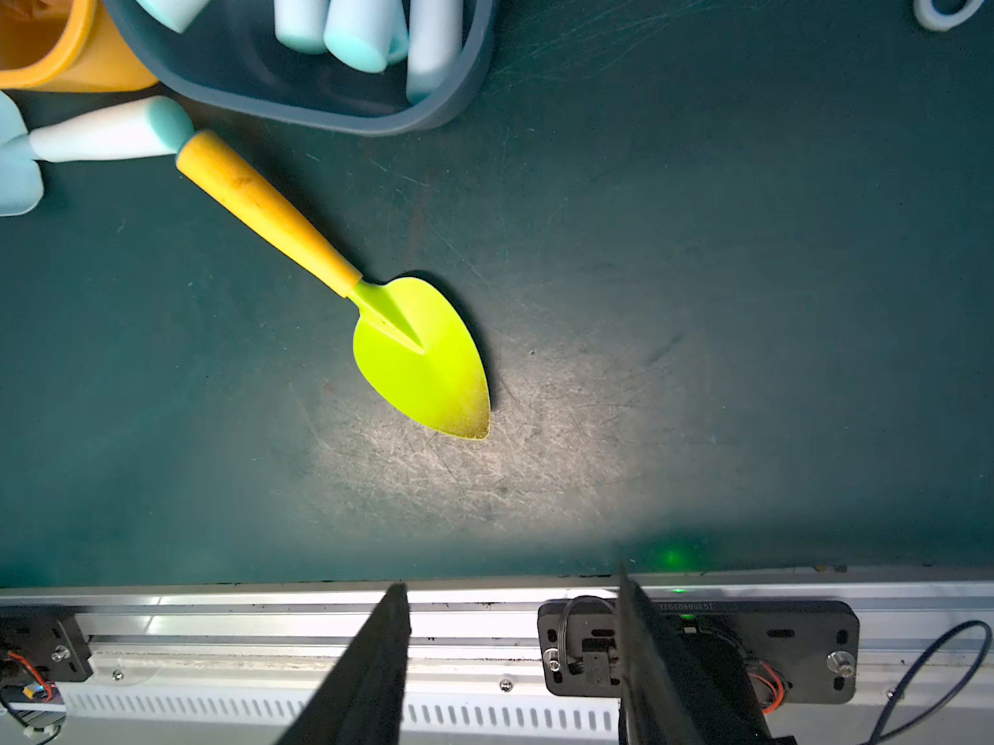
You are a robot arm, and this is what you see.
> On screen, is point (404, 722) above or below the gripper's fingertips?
Point (404, 722) appears below the gripper's fingertips in the shot.
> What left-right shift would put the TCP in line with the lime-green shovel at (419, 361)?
Around 5.7 cm left.
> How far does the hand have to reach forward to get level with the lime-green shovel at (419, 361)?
17.9 cm more.
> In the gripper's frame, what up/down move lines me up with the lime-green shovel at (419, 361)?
Move 2.7 cm down.
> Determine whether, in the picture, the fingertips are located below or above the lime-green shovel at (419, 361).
The fingertips appear below the lime-green shovel at (419, 361) in the picture.
